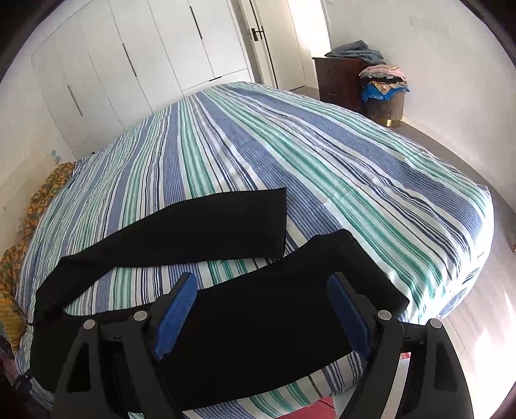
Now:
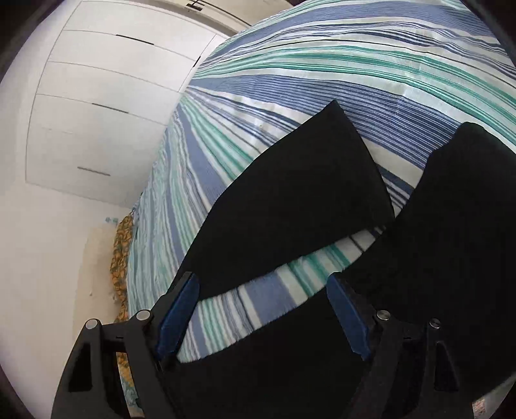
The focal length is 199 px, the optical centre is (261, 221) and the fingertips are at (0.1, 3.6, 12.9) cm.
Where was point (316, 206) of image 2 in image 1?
[242, 236]
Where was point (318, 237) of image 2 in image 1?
[234, 253]
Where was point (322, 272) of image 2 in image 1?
[229, 272]
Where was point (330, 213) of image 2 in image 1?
[248, 243]
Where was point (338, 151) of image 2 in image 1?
[270, 214]
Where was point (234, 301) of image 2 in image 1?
[153, 275]
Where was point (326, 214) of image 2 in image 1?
[245, 242]
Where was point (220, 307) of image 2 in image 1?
[137, 276]
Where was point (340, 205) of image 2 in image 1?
[255, 241]
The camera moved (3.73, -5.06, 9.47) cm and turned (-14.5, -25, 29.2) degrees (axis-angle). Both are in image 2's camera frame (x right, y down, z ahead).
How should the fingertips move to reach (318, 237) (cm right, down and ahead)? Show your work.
Same point in image 1: (234, 253)
Lens distortion: small
Corrected for the turn = (234, 253) rotated by (14.5, 25, -29.2) degrees = (326, 191)
Shift in y = 191 - 237 = -46 px
Pixels from centre = 191 - 221 = -30 px
Depth = (focal length * move down - pixels from centre * move ahead) / shift = (199 * (-5.06) - (-30) * 9.47) / (-46) = (-1006.94 - (-284.1)) / (-46) = -722.84 / (-46) = 15.7 cm
Right of the camera = (x - centre x) * depth / focal length = (318 - 261) * 15.7 / 199 = 4.5 cm
Down from the camera = (y - centre y) * depth / focal length = (237 - 221) * 15.7 / 199 = 1.3 cm
Offset = (right, down, depth) - fingertips = (4.5, 1.3, 15.7) - (0.1, 3.6, 12.9) = (4.4, -2.3, 2.8) cm
Between the fingers? no
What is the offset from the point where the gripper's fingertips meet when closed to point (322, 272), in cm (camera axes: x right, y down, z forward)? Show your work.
Same point in image 1: (229, 272)
Lens distortion: small
Corrected for the turn = (229, 272) rotated by (14.5, 25, -29.2) degrees = (331, 210)
Shift in y = 210 - 272 = -62 px
Pixels from centre = 210 - 221 = -11 px
Depth = (focal length * move down - pixels from centre * move ahead) / shift = (199 * (-5.06) - (-11) * 9.47) / (-62) = (-1006.94 - (-104.17)) / (-62) = -902.77 / (-62) = 14.6 cm
Right of the camera: about 4.7 cm
Down from the camera: about 4.0 cm
Offset = (right, down, depth) - fingertips = (4.7, 4.0, 14.6) - (0.1, 3.6, 12.9) = (4.6, 0.4, 1.7) cm
Between the fingers? no
